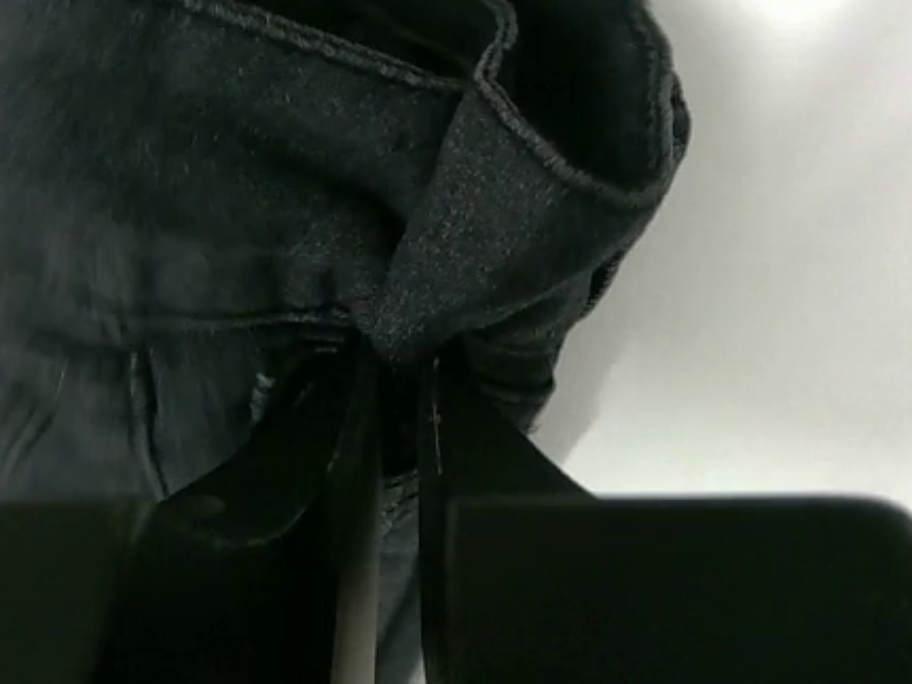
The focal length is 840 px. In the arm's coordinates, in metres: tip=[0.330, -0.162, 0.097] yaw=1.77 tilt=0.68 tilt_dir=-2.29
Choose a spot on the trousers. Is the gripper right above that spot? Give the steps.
Trousers: pixel (180, 145)
Going straight down, the gripper lands at: (544, 223)
Error right in the picture ≈ -0.047 m
Error up in the picture ≈ 0.032 m
Picture right, in the arm's axes = (cos(yaw), sin(yaw)) = (cos(1.77), sin(1.77)) = (-0.198, 0.980)
Picture up, in the arm's axes = (-sin(yaw), cos(yaw)) = (-0.980, -0.198)
Move = error right · picture right + error up · picture up = -0.047 · (-0.198, 0.980) + 0.032 · (-0.980, -0.198) = (-0.022, -0.052) m
Goal = tip + move = (0.330, -0.162) + (-0.022, -0.052) = (0.308, -0.214) m
Distance to move = √((-0.022)² + (-0.052)²) = 0.056 m
Lined up (within 0.02 m)? 0.056 ≥ 0.02, so no
